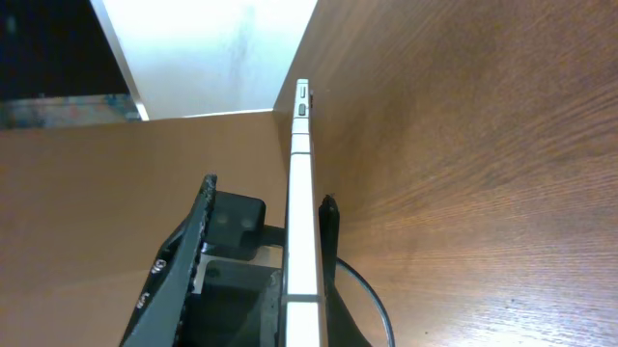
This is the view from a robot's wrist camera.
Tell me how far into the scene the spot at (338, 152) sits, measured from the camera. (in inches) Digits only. 22.8
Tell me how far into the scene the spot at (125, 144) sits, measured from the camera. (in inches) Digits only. 33.9
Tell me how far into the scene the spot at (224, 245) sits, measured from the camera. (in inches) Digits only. 8.5
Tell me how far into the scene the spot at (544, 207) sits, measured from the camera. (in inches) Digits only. 9.6
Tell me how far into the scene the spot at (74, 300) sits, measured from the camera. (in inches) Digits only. 28.8
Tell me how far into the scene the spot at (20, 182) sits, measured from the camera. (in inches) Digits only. 30.6
